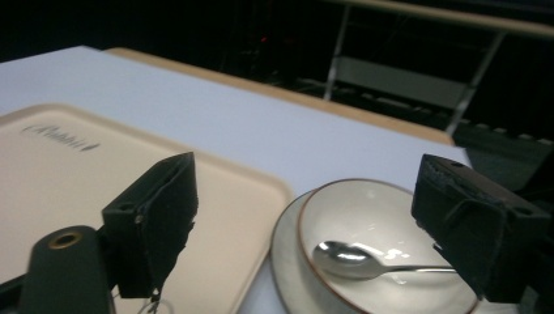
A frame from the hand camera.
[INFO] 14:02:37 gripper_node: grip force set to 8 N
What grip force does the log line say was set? The log line says the grip force was set to 8 N.
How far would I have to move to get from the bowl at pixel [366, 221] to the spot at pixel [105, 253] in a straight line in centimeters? 20 centimetres
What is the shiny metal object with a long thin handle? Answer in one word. Spoon
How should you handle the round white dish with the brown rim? I should grip it gently by the rim and keep it level so that it doesn't chip or spill what's in it.
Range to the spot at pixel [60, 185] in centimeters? 29 centimetres
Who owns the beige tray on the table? I can't tell who owns the tray just from looking at it.
